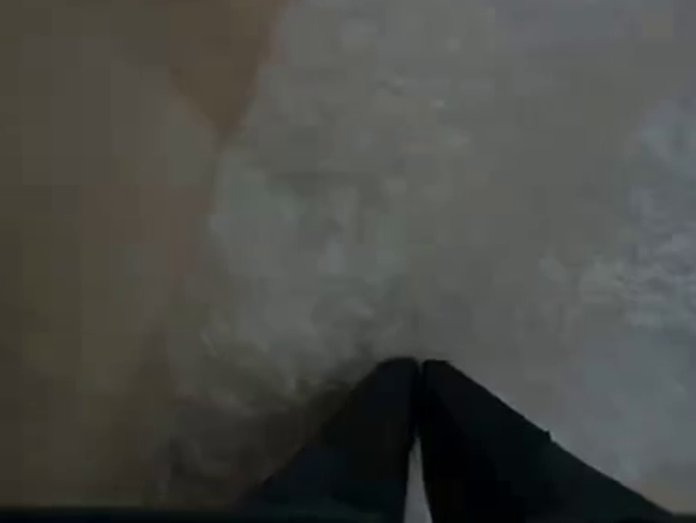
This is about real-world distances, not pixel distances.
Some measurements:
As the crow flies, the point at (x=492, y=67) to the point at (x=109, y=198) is 61 mm.
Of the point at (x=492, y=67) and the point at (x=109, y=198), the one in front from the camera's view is the point at (x=109, y=198).
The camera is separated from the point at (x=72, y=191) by 72 mm.
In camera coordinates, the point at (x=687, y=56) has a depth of 117 mm.
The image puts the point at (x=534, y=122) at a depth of 106 mm.
